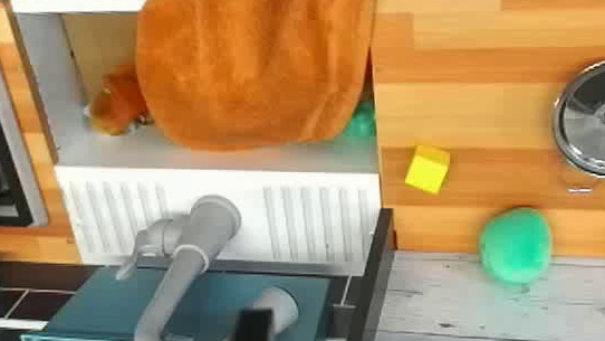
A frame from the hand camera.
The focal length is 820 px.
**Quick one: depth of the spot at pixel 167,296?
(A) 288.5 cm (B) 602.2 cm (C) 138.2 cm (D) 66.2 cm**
D

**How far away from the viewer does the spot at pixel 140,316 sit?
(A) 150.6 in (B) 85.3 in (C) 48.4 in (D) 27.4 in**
D

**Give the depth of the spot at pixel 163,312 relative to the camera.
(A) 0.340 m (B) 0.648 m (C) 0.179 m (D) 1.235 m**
B

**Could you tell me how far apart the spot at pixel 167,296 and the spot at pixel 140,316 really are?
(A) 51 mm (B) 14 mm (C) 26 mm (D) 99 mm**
A

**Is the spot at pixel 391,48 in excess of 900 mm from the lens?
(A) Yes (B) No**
B

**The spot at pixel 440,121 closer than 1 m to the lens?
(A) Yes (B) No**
A

